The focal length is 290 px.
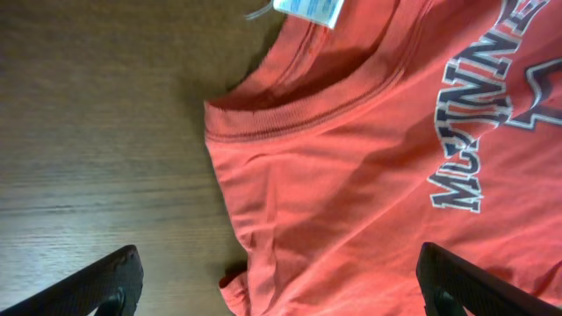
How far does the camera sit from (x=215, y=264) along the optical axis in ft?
0.664

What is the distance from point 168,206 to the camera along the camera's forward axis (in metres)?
0.182

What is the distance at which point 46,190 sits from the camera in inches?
6.59

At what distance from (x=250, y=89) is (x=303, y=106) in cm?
3.3

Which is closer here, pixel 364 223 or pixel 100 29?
pixel 100 29

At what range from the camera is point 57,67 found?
14.8cm

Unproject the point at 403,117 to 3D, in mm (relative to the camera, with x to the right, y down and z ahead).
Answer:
(80, -27, 186)

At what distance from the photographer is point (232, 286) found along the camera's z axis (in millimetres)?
200

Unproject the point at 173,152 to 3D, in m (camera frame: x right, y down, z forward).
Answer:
(-0.065, -0.004, 0.172)

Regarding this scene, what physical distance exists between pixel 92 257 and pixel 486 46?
287 mm

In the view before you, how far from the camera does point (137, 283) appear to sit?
9.3 centimetres

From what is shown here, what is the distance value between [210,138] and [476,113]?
0.175 m

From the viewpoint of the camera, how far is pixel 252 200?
0.605 ft

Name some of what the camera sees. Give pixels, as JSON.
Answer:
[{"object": "white neck tag", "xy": [306, 7]}]

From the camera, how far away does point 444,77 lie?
0.595ft

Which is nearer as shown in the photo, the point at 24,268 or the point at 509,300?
the point at 509,300
